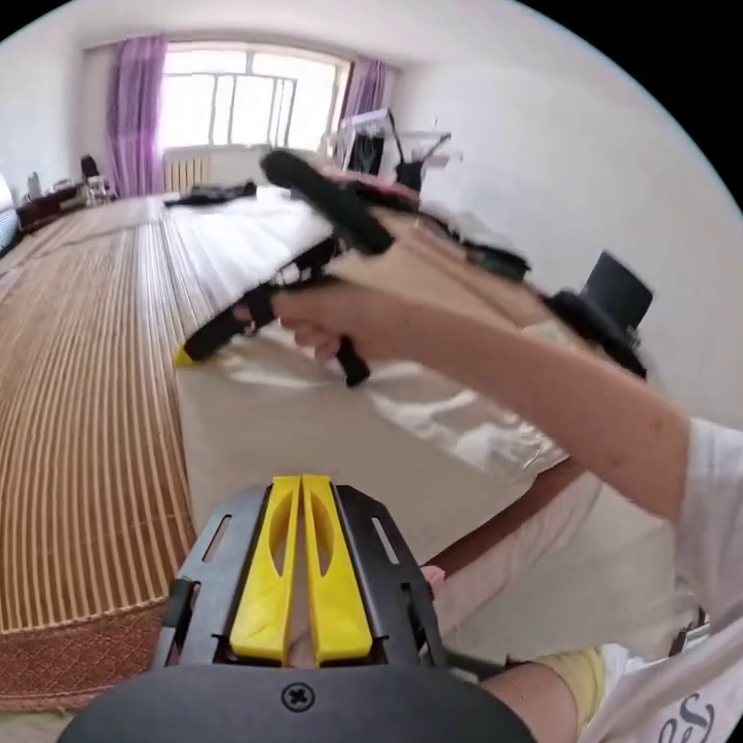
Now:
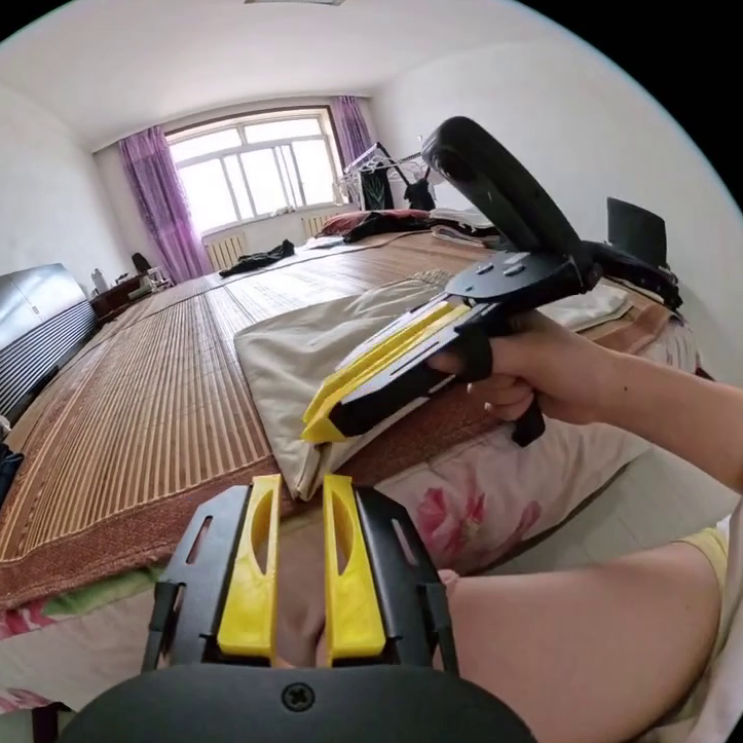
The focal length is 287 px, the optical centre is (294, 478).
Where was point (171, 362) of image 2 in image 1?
[62, 345]
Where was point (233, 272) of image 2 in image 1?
[180, 205]
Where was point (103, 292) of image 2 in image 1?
[35, 198]
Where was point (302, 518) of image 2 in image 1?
hidden
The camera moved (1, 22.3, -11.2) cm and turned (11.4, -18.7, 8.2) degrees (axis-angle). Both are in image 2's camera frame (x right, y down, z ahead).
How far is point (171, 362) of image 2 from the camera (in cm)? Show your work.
Match in image 1: (62, 345)
Lens distortion: too large to triangulate
Depth ≈ 75.4 cm
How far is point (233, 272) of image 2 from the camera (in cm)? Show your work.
Match in image 1: (180, 205)
Lens distortion: too large to triangulate
Depth ≈ 174.5 cm
